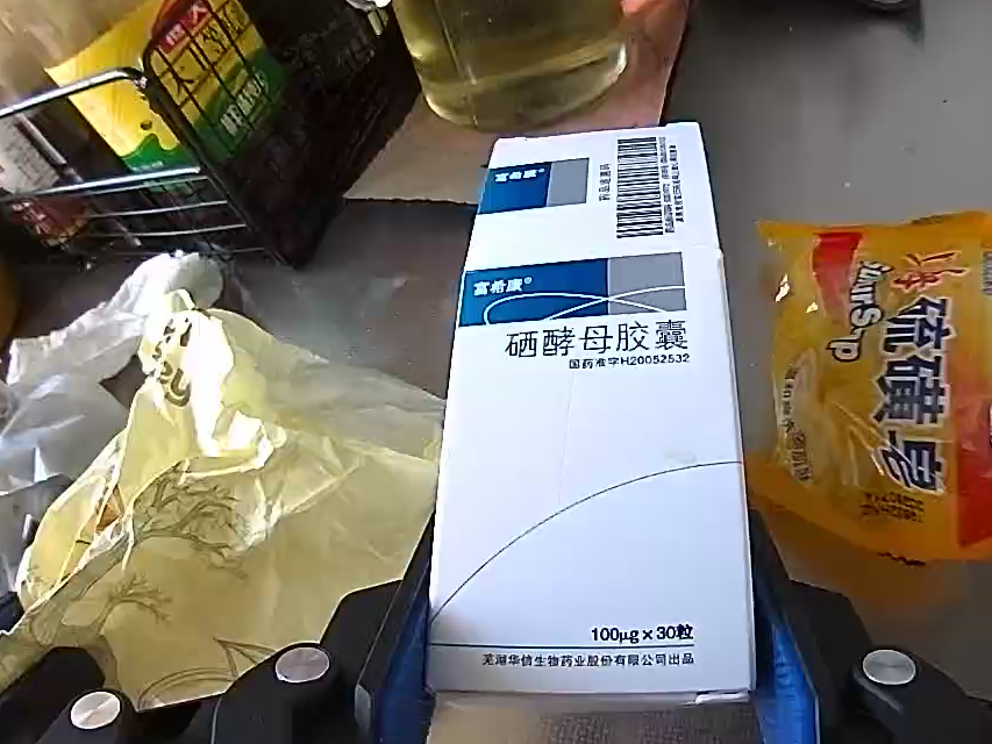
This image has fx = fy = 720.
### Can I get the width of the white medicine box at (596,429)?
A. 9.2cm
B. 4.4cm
B

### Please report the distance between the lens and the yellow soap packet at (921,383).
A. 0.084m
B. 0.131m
B

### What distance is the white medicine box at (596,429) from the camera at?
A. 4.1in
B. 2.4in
A

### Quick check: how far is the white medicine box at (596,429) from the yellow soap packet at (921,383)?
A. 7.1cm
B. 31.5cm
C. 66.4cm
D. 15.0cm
A

